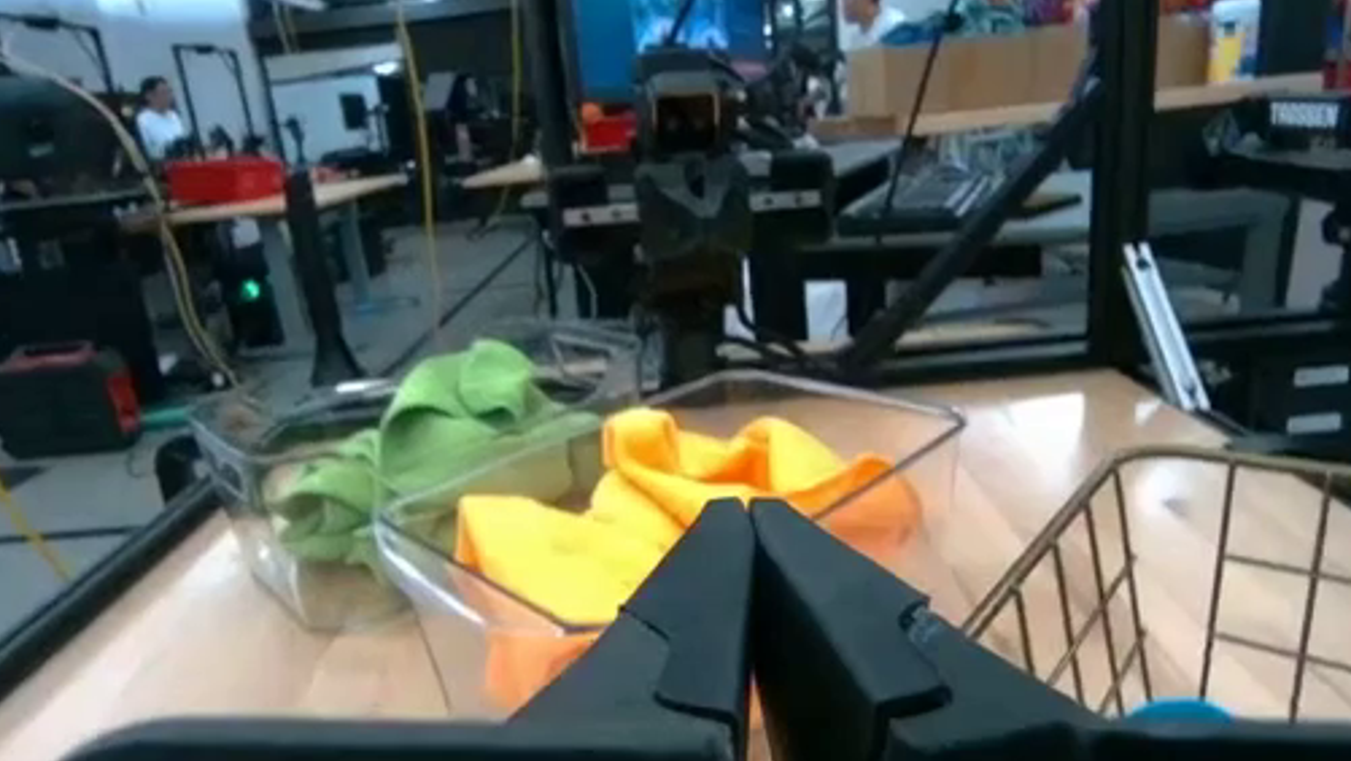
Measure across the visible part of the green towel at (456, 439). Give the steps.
Physical size ≈ 18.4 cm
Edge pixels: (277, 502), (557, 405)
Size in the image = √((557 - 277)² + (502 - 405)²) = 296 px
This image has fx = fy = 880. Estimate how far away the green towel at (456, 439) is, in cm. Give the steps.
Depth = focal length × physical size / size in the image = 880 × 18.4 / 296 = 54.7 cm
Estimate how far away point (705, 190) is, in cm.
58.1
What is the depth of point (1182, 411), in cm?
65.3
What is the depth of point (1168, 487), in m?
0.539
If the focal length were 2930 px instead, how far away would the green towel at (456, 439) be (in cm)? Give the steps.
Depth = focal length × physical size / size in the image = 2930 × 18.4 / 296 = 182.1 cm
